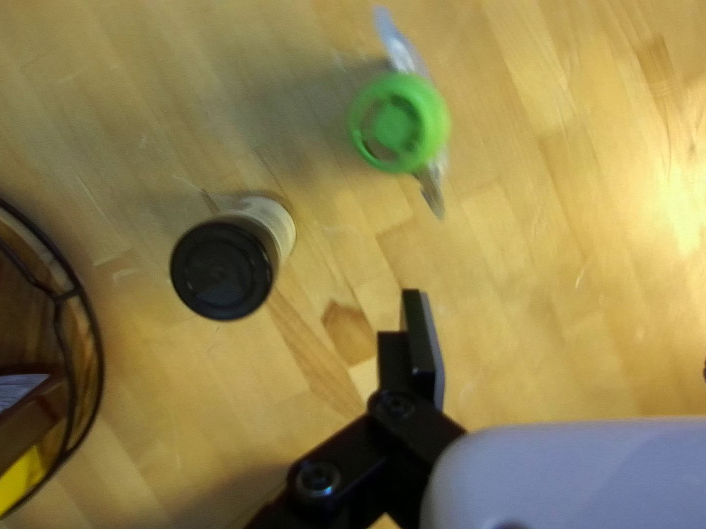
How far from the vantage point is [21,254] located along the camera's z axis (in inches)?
11.99

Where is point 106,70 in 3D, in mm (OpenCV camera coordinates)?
(-144, -113, 303)

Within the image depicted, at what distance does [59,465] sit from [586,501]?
1.128 ft

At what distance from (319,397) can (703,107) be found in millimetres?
301

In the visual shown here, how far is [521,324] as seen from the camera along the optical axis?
0.341 metres

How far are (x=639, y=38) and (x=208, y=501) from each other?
1.363ft

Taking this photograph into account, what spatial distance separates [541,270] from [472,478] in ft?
0.922

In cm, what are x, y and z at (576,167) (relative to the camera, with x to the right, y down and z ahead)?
(13.7, -5.9, 31.5)

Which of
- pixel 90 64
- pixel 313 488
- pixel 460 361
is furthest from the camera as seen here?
pixel 460 361

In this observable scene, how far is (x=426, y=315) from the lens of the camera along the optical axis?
0.429ft

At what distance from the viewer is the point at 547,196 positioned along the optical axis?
0.320 metres

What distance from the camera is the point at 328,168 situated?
317 mm

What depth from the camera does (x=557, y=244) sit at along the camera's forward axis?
327 millimetres

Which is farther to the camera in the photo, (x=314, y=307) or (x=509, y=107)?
(x=314, y=307)

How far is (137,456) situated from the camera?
14.46 inches

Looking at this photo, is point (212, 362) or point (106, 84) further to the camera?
point (212, 362)

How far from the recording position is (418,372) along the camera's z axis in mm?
110

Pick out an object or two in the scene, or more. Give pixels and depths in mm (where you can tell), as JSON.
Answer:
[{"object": "green-capped pouch", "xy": [399, 123]}, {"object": "black-capped jar", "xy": [228, 265], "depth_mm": 220}]
